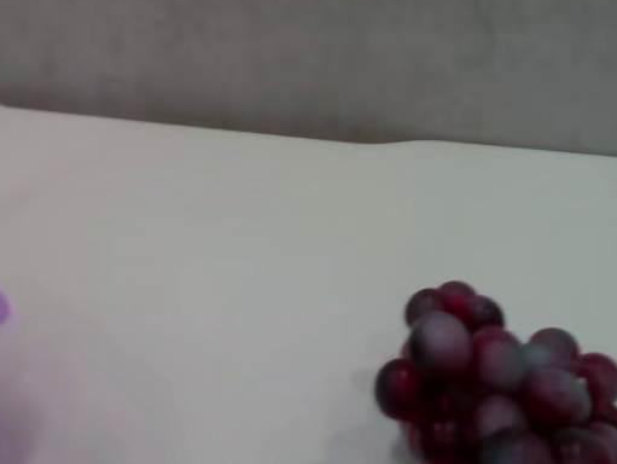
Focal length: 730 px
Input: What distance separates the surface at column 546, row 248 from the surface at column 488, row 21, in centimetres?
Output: 18.1
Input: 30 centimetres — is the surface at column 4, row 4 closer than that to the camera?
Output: no
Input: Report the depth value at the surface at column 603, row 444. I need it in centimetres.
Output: 22.4
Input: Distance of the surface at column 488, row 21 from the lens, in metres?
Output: 0.505
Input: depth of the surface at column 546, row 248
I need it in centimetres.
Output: 41.2
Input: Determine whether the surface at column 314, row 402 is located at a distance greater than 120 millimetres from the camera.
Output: yes
